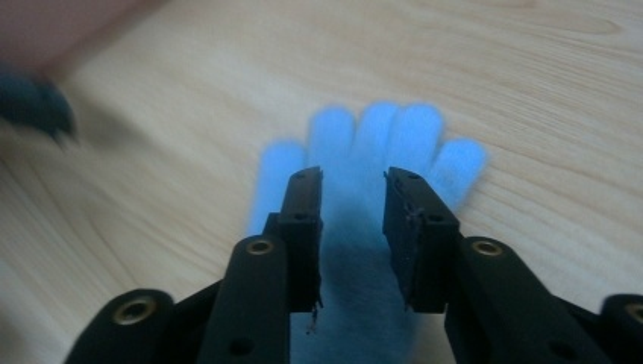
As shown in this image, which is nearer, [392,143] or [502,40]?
[392,143]

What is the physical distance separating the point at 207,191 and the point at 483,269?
0.377ft

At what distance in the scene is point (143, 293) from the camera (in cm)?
6.0

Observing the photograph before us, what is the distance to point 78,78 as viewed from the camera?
186mm

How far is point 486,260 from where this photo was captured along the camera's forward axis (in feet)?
0.216

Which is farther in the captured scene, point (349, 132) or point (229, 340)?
point (349, 132)

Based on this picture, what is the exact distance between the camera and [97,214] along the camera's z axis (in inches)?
5.62

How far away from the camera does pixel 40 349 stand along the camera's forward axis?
118 millimetres

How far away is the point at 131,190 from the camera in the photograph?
147mm

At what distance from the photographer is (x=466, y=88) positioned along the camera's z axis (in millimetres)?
158

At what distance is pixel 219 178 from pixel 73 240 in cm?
6.5

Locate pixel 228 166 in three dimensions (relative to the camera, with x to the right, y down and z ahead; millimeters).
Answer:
(-42, -8, 149)

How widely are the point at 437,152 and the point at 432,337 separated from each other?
0.069 metres

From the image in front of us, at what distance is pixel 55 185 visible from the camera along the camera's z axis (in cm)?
15.2

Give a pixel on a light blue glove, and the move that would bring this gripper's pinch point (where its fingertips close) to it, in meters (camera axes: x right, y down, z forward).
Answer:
[379, 143], offset (0.015, -0.024, 0.023)

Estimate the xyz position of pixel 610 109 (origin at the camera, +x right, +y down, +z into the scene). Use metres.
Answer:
(0.129, -0.033, 0.146)

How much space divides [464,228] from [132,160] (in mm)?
150

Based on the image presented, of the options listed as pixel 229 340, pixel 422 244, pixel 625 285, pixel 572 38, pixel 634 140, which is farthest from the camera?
pixel 572 38
